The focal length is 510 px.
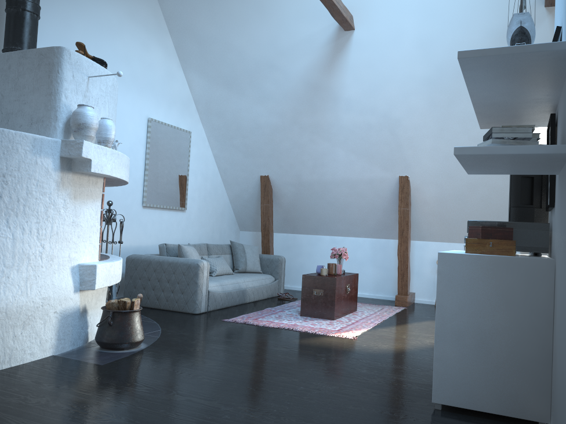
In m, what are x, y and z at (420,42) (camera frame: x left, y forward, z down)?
(-1.62, 6.08, -2.01)

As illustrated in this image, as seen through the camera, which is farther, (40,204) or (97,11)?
(97,11)

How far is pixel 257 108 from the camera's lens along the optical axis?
7486mm

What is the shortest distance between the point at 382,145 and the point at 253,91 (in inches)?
78.2

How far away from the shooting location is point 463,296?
2987 mm

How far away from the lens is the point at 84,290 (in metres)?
4.13

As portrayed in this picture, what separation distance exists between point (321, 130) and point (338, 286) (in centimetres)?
242

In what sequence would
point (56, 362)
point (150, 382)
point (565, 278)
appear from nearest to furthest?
point (565, 278), point (150, 382), point (56, 362)

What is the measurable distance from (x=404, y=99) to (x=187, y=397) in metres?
4.88

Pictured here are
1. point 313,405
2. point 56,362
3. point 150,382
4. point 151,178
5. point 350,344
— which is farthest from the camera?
point 151,178

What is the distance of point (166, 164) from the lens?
7.21m

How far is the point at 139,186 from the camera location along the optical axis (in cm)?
676

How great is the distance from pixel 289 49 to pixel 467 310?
4.73 m

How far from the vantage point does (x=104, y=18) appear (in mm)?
6101

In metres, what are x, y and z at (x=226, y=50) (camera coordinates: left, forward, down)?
(0.78, 7.07, -2.23)

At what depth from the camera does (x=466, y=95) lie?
6.28 metres

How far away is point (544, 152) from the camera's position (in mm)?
2181

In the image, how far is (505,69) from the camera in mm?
2464

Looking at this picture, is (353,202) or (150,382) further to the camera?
(353,202)

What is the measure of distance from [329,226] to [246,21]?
3467mm

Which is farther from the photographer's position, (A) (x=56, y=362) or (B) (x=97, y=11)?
(B) (x=97, y=11)

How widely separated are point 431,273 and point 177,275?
3.99m

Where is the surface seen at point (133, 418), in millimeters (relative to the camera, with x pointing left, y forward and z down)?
(766, 2631, 1056)
